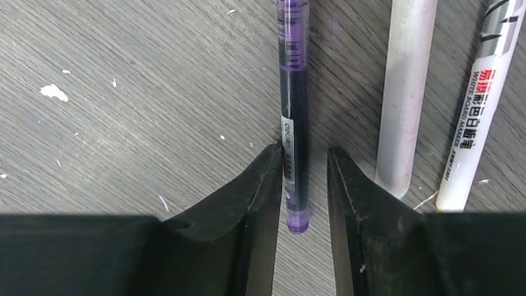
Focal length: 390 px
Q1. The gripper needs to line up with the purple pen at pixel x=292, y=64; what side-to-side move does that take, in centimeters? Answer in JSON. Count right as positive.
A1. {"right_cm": -0.3}

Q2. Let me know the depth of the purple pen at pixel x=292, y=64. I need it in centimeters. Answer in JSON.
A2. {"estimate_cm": 12.2}

